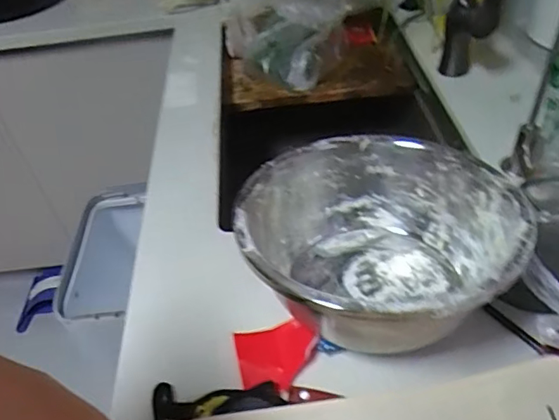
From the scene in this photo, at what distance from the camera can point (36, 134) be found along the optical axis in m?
1.366

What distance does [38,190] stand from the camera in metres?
1.564

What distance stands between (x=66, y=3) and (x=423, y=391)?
1.086 metres

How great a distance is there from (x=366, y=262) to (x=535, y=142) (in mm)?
251

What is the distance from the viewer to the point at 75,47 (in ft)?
3.682

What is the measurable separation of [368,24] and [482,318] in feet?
2.291

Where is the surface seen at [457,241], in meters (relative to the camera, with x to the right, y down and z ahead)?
(0.187, 0.033, 0.524)

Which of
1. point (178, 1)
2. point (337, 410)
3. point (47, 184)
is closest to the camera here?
point (337, 410)

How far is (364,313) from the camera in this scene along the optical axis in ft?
1.188

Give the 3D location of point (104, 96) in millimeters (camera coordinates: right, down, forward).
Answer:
(-437, -284, 1246)

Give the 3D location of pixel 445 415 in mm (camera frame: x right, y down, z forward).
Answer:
(136, 168, 410)

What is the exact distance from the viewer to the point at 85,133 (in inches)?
53.91

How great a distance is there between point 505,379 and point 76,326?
48.8 centimetres

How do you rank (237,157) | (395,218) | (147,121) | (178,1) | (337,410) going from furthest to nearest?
(147,121) → (178,1) → (237,157) → (395,218) → (337,410)

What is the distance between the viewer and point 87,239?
0.799 metres

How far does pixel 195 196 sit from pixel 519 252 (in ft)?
1.273

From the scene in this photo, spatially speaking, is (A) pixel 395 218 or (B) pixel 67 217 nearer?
(A) pixel 395 218

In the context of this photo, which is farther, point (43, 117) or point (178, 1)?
point (43, 117)

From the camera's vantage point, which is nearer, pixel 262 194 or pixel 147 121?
pixel 262 194

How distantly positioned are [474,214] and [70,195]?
139.0cm

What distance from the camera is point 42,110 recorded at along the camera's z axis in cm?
129.0

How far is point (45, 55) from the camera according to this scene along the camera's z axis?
1.112 meters

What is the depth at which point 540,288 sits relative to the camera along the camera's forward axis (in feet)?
1.439
